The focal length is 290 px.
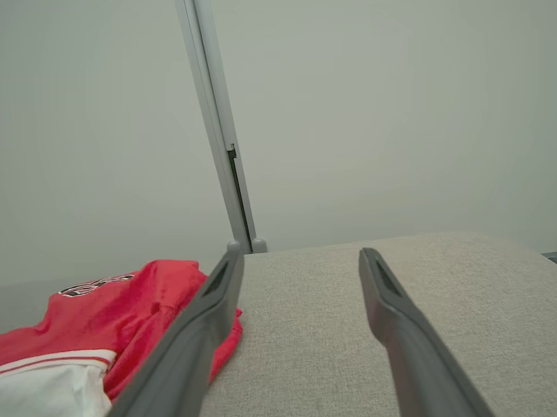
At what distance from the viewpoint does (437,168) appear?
0.72 meters

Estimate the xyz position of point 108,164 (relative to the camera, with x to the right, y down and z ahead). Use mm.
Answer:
(-428, -109, 752)

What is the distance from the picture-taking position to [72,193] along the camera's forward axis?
78.3 centimetres

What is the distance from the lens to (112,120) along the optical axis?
0.71m

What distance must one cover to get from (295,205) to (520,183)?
60.8cm

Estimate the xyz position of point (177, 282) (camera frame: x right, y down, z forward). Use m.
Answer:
(-0.091, 0.067, 0.258)

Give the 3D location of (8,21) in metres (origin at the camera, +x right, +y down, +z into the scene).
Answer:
(-0.581, -0.404, 0.643)

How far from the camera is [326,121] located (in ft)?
2.27

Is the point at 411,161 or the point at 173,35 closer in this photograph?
the point at 173,35

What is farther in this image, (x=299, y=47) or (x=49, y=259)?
(x=49, y=259)

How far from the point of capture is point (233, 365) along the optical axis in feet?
0.81

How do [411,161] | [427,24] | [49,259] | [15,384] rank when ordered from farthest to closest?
[49,259] → [411,161] → [427,24] → [15,384]

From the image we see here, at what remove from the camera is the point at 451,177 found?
727 mm

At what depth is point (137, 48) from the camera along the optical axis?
0.66 m

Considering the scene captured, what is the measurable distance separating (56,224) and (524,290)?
103.3 centimetres

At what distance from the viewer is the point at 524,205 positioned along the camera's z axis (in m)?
0.74

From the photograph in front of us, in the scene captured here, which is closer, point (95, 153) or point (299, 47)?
point (299, 47)

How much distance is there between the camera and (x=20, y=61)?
671mm

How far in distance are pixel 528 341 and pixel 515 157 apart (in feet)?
2.19

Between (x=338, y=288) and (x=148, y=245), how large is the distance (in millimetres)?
667

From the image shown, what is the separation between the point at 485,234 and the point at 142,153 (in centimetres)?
75.7

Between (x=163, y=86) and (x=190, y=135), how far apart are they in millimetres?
117

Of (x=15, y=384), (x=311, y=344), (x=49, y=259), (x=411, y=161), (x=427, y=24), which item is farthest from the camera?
(x=49, y=259)
